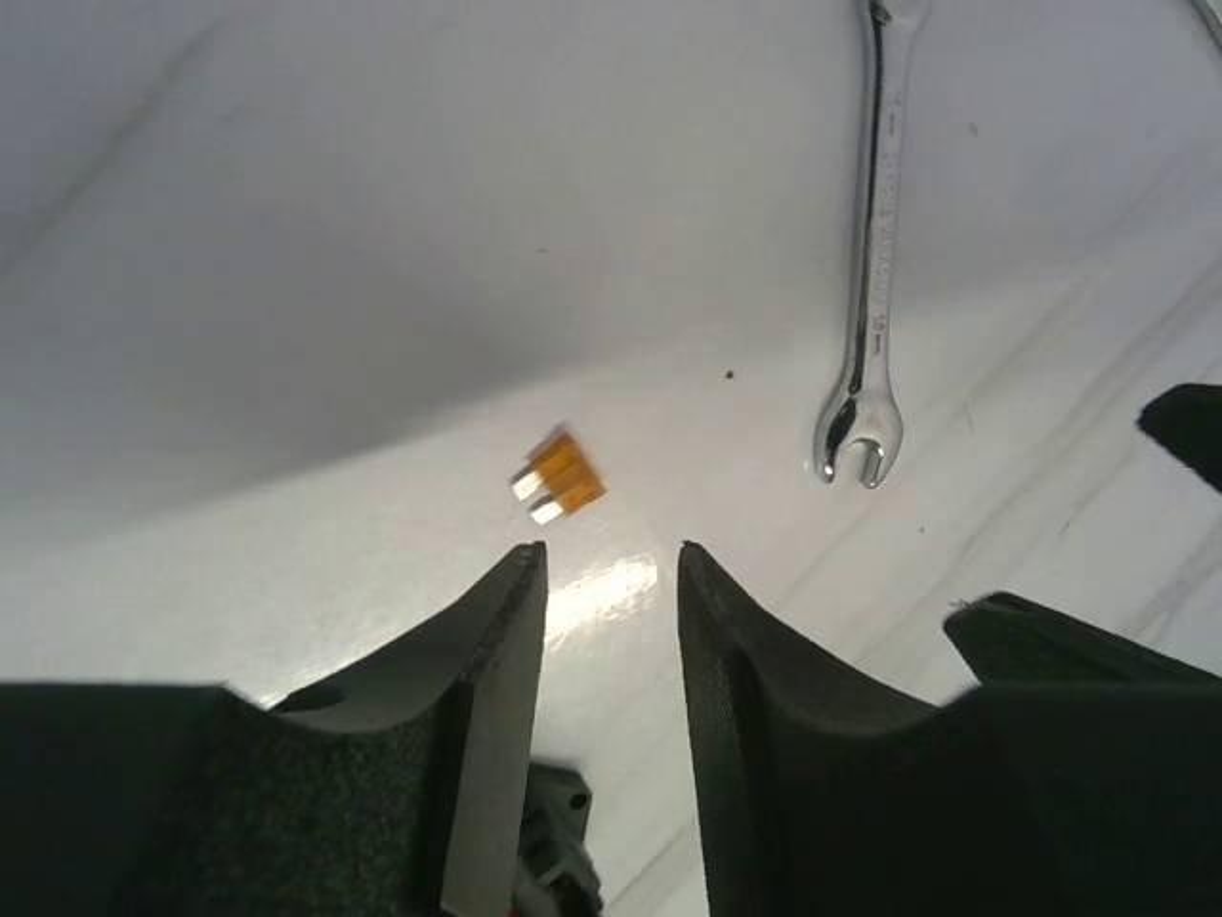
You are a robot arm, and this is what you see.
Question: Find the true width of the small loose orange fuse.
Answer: Somewhere near 2.0 cm.

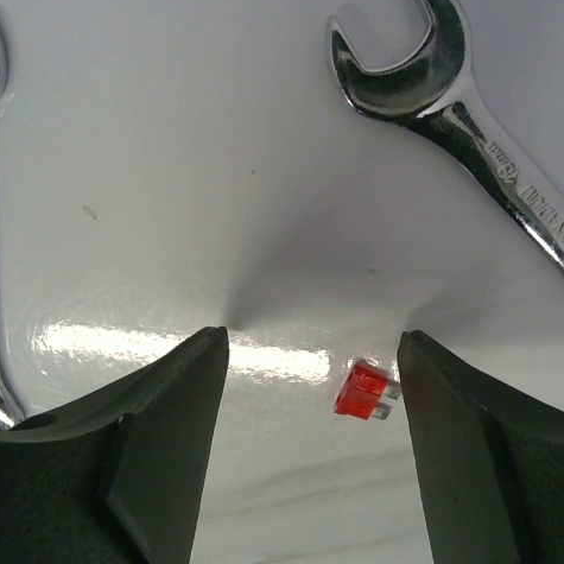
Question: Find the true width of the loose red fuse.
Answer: Somewhere near 1.8 cm.

